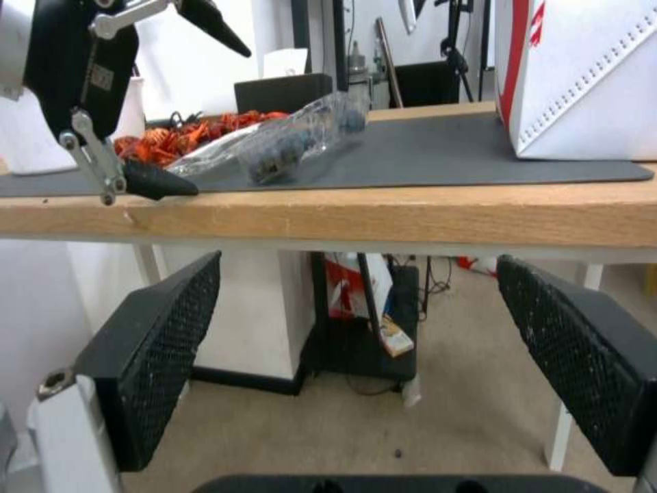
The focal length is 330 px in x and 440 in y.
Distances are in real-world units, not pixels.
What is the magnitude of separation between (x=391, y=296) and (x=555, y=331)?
145.4 centimetres

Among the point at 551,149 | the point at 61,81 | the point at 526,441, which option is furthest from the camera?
the point at 526,441

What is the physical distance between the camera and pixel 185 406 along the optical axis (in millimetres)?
1243

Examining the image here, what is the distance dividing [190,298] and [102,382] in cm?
3.2

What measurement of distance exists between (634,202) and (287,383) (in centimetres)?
116.1

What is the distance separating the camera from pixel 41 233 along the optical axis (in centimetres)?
34.4

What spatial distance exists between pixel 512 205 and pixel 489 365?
1220 mm

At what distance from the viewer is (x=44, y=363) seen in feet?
4.110

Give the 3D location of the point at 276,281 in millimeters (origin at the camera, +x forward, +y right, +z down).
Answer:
(1115, -183, 81)

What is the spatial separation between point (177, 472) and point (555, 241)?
1.160 metres

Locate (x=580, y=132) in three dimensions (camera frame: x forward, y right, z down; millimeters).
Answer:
(258, 195, -69)

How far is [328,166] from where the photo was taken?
0.333m

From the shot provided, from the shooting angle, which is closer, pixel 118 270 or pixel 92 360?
pixel 92 360

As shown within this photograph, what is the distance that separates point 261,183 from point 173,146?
0.232 meters

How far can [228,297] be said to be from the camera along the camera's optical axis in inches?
46.91

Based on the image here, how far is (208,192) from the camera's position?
0.304m

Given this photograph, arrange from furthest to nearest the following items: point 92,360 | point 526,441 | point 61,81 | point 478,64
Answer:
1. point 478,64
2. point 526,441
3. point 61,81
4. point 92,360

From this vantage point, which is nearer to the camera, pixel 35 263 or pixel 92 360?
pixel 92 360

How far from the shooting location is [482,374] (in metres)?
1.234

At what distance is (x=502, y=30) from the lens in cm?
35.6

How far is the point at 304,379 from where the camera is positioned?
1285mm

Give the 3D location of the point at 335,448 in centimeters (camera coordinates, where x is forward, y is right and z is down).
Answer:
(104.3, 1.3, 46.8)

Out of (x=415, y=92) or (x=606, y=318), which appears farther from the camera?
(x=415, y=92)
